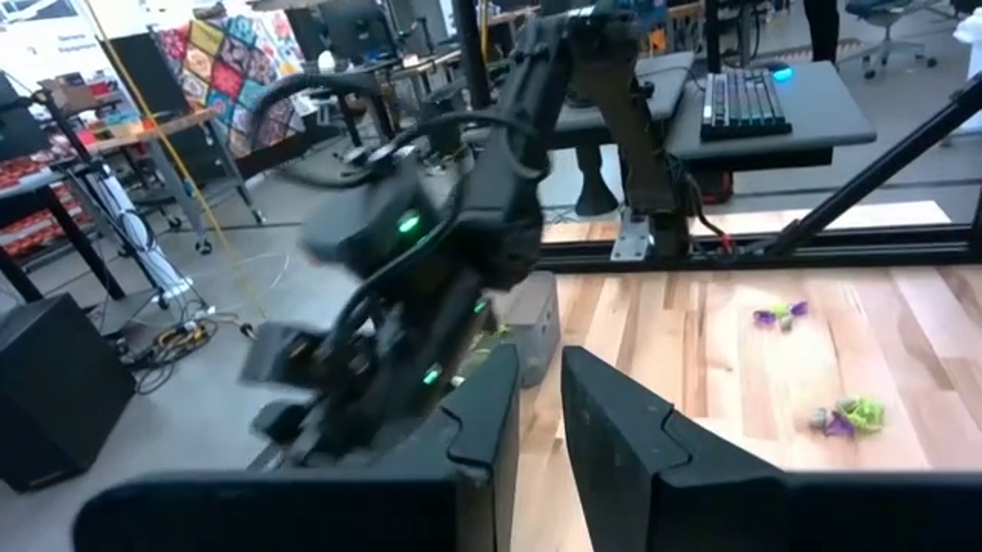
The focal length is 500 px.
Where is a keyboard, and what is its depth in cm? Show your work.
Pixel: (741, 108)
Edges: (705, 107), (778, 100)
Size in the image = sqrt((778 - 705)**2 + (107 - 100)**2) = 73 px
True size ~ 13.9 cm
Distance from the camera = focal length * true size / size in the image = 500 * 13.9 / 73 = 95.2 cm
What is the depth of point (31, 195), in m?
2.717
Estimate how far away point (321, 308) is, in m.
2.790
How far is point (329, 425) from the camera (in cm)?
27.4
